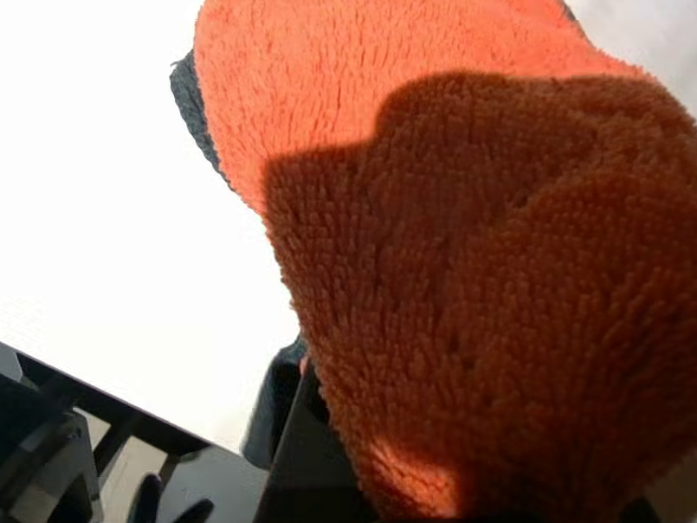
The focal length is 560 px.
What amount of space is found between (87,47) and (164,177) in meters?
0.041

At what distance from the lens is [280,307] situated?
0.174m

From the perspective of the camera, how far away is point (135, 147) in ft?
0.553

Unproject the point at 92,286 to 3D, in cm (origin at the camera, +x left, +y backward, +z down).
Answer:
(8.0, -17.8, 0.8)

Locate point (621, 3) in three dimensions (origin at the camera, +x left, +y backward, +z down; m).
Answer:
(-0.073, -0.147, -0.069)

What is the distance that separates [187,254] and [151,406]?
0.173 feet

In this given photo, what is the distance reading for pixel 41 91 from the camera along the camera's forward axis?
168mm

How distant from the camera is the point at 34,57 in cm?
16.6

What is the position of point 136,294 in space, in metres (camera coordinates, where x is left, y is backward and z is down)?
(0.066, -0.177, 0.011)

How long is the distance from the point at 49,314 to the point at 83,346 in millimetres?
14

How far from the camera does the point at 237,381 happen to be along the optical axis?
0.179m

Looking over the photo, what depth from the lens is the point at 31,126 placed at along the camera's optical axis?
17.0 centimetres

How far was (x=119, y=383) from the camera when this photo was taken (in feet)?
0.601

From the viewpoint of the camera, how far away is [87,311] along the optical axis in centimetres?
18.0

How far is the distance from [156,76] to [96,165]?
0.106 ft

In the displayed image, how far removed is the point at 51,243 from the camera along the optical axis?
17.7cm

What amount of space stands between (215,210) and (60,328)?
0.212 ft

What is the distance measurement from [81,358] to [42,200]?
51mm
